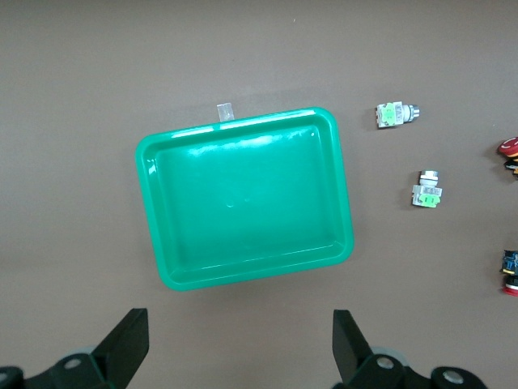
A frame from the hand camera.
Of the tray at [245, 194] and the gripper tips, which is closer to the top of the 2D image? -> the tray at [245, 194]
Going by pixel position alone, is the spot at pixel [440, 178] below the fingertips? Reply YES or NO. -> NO
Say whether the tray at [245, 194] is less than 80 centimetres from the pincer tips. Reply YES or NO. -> YES
